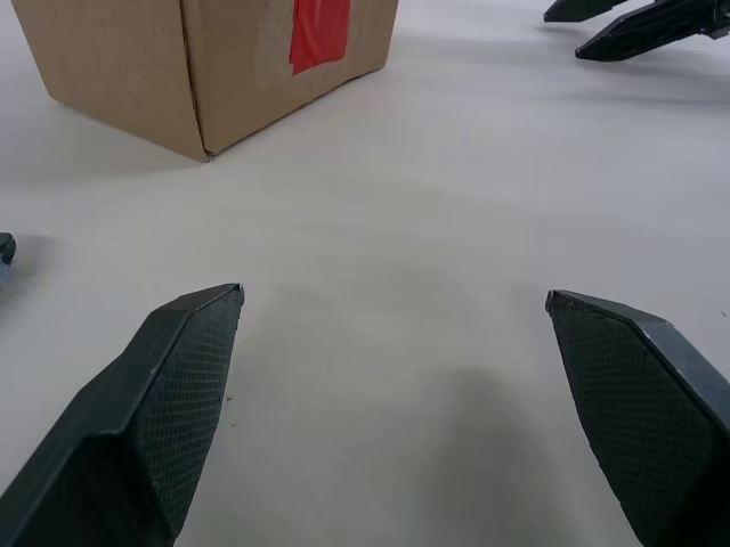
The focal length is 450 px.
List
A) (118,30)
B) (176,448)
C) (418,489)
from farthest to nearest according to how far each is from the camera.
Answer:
(118,30)
(418,489)
(176,448)

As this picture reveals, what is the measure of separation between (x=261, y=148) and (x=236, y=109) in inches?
0.80

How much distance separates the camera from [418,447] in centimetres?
9.9

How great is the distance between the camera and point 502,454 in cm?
9.8

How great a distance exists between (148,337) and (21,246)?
9.8 centimetres

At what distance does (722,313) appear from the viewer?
0.137 m

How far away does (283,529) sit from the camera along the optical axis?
8.4 centimetres

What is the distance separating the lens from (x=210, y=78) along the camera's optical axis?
6.10 inches

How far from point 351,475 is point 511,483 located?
33mm

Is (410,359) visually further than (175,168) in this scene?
No

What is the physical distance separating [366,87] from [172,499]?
0.235 meters

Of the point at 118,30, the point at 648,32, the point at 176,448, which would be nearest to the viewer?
the point at 176,448

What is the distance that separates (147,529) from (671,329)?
0.084 meters

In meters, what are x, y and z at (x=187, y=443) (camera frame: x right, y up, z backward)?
(-0.028, -0.026, -0.070)

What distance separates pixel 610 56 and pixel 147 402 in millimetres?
375

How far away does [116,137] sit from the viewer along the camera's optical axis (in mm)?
190

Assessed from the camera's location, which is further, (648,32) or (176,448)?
(648,32)

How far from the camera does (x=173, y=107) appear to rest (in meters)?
0.164

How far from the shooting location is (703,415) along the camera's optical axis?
57 mm

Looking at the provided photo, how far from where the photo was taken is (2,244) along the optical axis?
11.7 cm

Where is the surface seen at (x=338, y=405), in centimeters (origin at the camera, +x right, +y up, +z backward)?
(-0.6, -3.0, -10.4)

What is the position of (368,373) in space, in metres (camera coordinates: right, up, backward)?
(0.001, -0.024, -0.111)

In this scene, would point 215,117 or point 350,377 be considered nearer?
point 350,377
